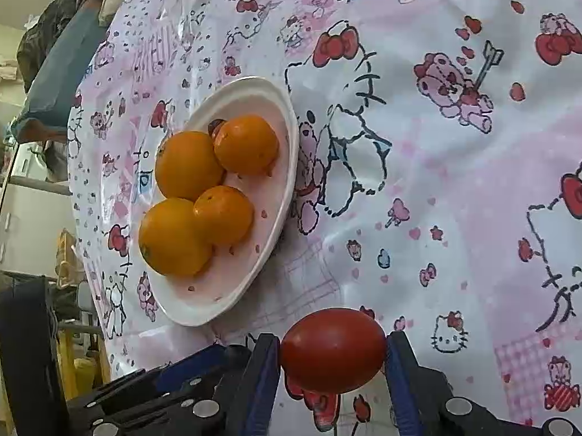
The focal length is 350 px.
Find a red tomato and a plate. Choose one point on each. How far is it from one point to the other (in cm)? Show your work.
Red tomato: pixel (335, 348), depth ≈ 11.2 cm
Plate: pixel (197, 300), depth ≈ 25.0 cm
Difference across the image ≈ 10.4 cm
Depth difference = 25.0 - 11.2 = 13.8 cm
Straight-line distance = √(difference across the image² + depth difference²) = √(10.4² + 13.8²) = 17.3 cm
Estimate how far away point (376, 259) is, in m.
0.164
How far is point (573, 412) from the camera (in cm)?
9.8
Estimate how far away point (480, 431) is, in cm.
6.6
